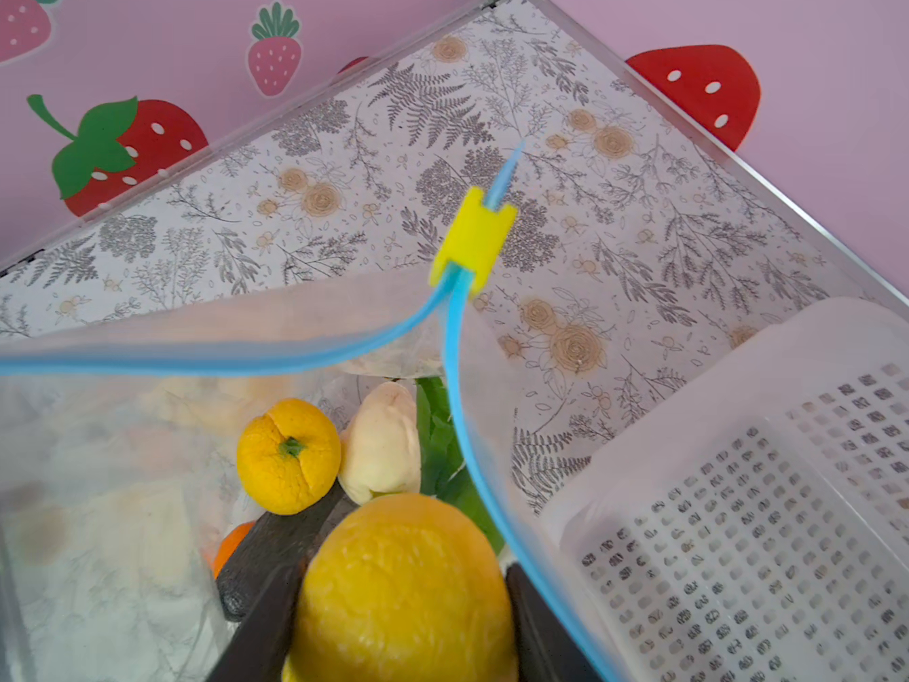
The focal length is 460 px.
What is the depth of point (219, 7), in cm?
45.3
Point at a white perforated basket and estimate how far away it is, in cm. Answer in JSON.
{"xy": [808, 537], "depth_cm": 32.3}
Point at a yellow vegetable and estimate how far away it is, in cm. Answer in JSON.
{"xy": [382, 443], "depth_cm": 28.8}
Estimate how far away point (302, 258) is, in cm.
44.2
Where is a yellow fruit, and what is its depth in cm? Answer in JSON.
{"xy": [400, 664], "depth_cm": 7.1}
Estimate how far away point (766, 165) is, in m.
0.46
